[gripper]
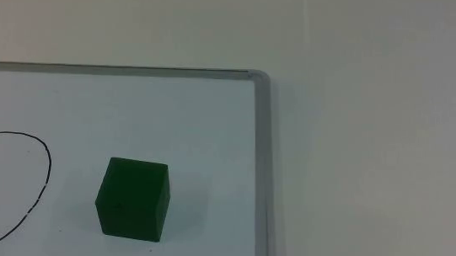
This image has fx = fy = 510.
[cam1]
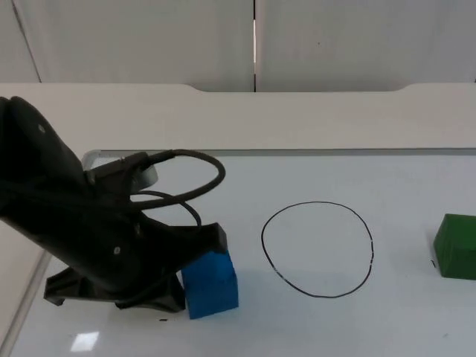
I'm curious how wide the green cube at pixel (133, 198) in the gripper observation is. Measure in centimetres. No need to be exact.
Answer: 6 cm.
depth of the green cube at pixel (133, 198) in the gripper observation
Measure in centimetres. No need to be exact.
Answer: 40 cm.
